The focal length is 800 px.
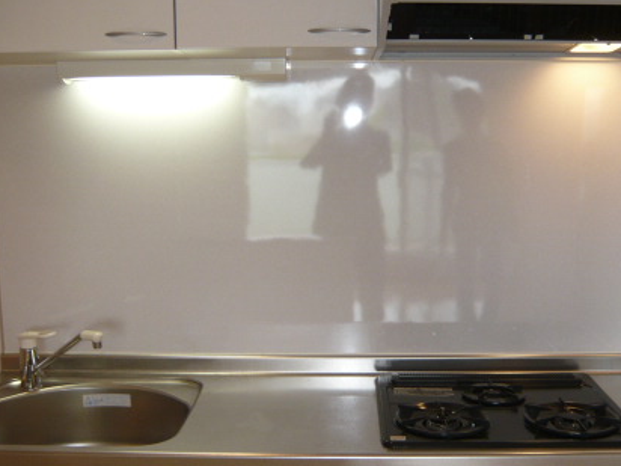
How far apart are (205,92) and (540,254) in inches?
45.2

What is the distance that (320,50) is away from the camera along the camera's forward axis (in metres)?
2.17

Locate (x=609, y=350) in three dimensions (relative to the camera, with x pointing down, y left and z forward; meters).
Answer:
(0.38, -0.96, 2.51)

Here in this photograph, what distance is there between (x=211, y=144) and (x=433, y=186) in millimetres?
695

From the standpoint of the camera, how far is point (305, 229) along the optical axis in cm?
249

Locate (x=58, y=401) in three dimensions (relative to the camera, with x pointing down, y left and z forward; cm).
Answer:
(52, 78, 246)

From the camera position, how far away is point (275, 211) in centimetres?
248

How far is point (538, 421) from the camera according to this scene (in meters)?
2.08

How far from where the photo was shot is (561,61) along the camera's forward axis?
242cm

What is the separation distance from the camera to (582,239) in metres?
2.47

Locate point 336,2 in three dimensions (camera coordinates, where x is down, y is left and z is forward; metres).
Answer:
(-0.59, -0.07, 2.07)

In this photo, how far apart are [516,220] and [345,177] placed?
0.55 m

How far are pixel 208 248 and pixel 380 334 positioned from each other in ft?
1.99

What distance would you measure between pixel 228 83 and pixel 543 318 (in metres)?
1.23

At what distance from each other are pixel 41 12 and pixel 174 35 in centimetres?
35

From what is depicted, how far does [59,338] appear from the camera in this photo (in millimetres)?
2559

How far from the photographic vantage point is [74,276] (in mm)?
2533

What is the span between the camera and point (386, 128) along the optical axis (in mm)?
2453
